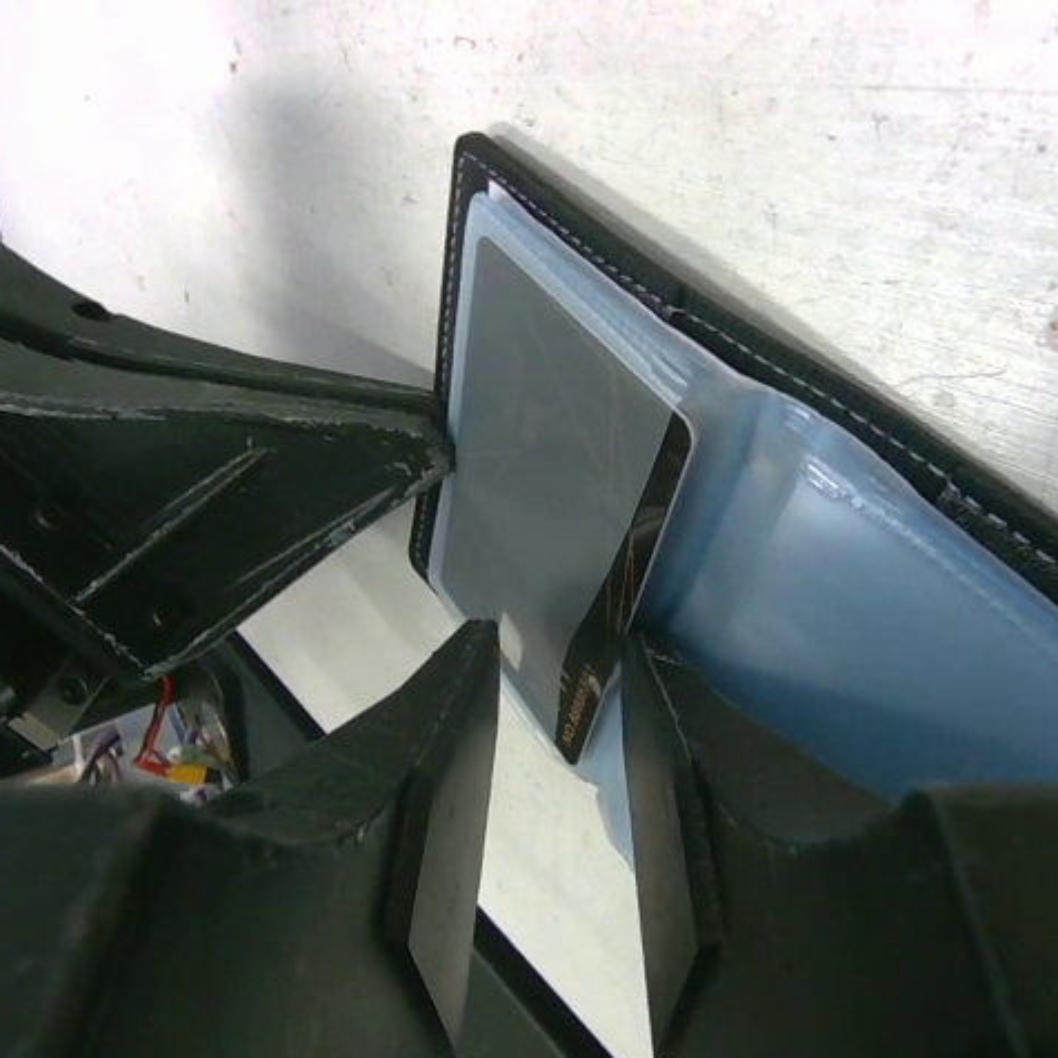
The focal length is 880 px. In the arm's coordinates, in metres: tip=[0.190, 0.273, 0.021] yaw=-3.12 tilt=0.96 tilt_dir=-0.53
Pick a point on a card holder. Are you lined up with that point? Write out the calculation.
Card holder: pixel (859, 583)
Spot straight below the gripper: (572, 634)
Error right in the picture ≈ 0.050 m
Error up in the picture ≈ 0.029 m
Picture right, in the arm's axes = (cos(yaw), sin(yaw)) = (cos(-3.12), sin(-3.12)) = (-1.000, -0.022)
Picture up, in the arm's axes = (-sin(yaw), cos(yaw)) = (0.022, -1.000)
Move = error right × picture right + error up × picture up = 0.050 × (-1.000, -0.022) + 0.029 × (0.022, -1.000) = (-0.049, -0.030) m
Goal = tip + move = (0.190, 0.273) + (-0.049, -0.030) = (0.141, 0.243) m
Length of the move = √((-0.049)² + (-0.030)²) = 0.057 m
Lined up (within 0.02 m)? 0.057 ≥ 0.02, so no
